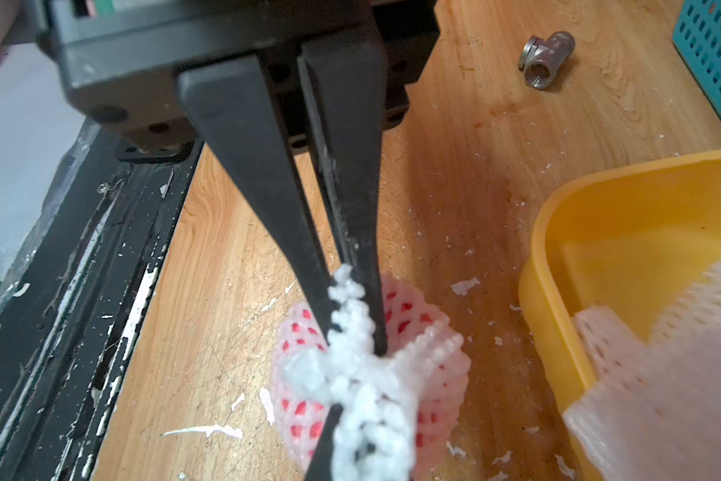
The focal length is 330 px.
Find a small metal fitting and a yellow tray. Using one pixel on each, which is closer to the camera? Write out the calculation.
Small metal fitting: at (542, 57), depth ≈ 28.6 cm
Yellow tray: at (633, 228), depth ≈ 20.8 cm
Depths: 20.8 < 28.6
Closer to the camera: yellow tray
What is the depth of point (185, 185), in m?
0.293
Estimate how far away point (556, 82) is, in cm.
30.1
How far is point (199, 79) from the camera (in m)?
0.072
